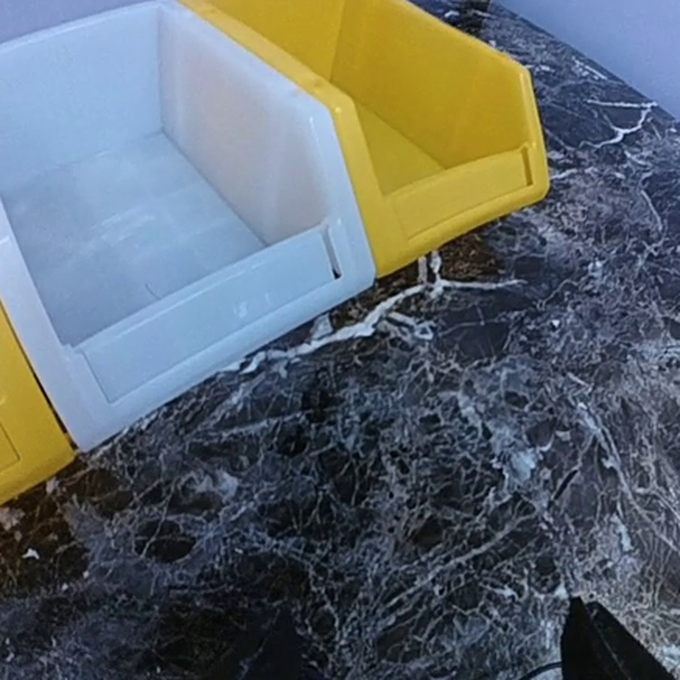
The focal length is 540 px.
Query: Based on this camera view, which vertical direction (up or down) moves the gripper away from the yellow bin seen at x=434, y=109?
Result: down
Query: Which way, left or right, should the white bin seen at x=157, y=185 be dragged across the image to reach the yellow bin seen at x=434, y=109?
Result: right
